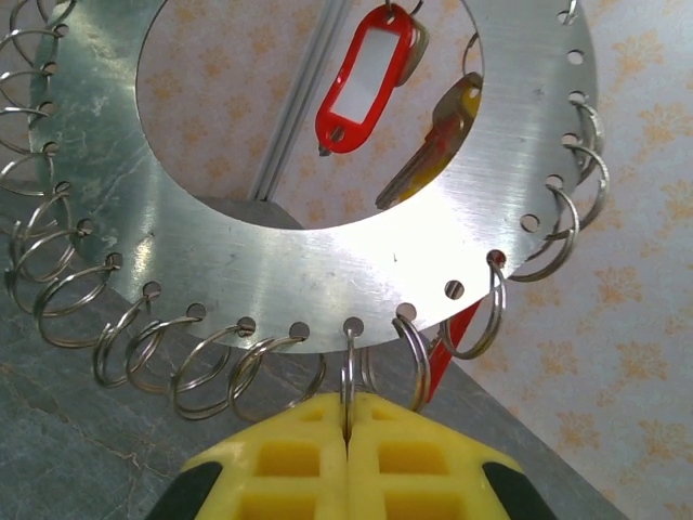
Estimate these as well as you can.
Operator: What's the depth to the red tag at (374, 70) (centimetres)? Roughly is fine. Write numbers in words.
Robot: Thirteen centimetres.
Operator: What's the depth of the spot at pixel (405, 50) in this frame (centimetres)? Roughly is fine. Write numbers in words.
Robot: Thirteen centimetres.
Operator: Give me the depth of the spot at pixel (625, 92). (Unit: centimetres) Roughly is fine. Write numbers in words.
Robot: Fifty-two centimetres.
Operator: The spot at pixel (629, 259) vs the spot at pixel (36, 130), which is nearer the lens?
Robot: The spot at pixel (36, 130).
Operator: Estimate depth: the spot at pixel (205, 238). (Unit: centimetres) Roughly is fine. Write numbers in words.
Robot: Ten centimetres.
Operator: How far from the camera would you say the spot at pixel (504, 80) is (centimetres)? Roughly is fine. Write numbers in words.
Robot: Ten centimetres.
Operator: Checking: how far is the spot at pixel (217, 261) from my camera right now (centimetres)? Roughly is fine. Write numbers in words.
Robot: Ten centimetres.
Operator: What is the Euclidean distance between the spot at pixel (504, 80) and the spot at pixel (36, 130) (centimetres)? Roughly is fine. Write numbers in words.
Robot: Twelve centimetres.
